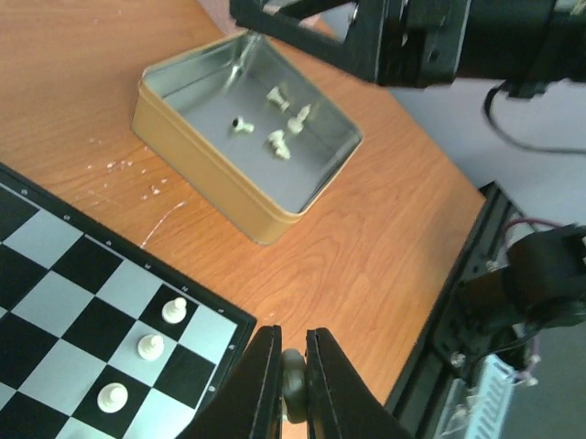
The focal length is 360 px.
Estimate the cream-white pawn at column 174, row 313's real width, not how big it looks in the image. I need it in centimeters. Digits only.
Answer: 1.5
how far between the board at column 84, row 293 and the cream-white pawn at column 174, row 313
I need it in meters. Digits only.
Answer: 0.058
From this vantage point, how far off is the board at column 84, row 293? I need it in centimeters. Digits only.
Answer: 23.1
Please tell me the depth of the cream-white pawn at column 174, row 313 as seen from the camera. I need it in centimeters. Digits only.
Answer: 24.3
